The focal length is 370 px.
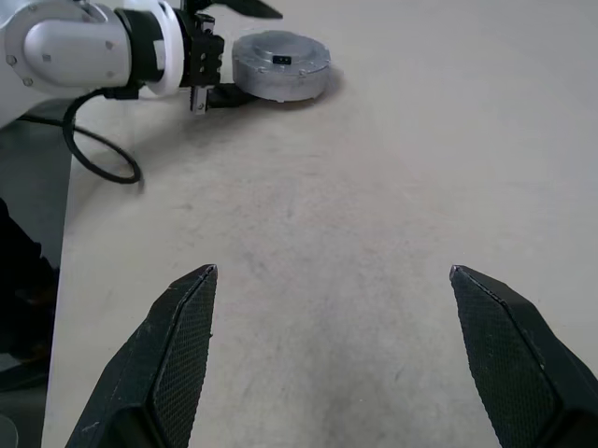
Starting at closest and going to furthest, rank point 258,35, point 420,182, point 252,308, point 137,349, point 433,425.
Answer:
point 137,349 → point 433,425 → point 252,308 → point 420,182 → point 258,35

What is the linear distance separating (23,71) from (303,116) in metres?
0.19

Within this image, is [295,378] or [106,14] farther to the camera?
[106,14]

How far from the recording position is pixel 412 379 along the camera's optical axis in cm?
16.5

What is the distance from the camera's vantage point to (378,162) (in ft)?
0.88

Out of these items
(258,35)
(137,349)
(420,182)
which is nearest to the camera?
(137,349)

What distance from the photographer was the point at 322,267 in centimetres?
20.9

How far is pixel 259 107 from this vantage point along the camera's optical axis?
0.32 meters

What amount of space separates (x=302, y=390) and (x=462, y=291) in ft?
0.33

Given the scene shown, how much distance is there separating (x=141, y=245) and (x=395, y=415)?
0.17 metres

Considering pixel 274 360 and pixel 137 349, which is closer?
pixel 137 349

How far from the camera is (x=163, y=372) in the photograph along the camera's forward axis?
6.4 cm

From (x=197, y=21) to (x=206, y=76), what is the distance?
38mm

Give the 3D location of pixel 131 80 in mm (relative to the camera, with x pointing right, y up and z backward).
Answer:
(-111, 98, -251)

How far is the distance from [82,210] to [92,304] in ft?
0.26

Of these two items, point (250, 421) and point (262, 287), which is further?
point (262, 287)

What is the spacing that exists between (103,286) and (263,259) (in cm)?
9.2

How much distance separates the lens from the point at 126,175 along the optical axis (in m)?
0.27

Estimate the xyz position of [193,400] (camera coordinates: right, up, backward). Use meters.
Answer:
(-0.021, -0.037, -0.077)

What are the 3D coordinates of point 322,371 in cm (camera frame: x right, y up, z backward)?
(1.4, -6.9, -17.0)

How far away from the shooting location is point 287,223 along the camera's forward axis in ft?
0.76

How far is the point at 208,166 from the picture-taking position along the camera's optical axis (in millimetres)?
273

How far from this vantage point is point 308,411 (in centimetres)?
15.9
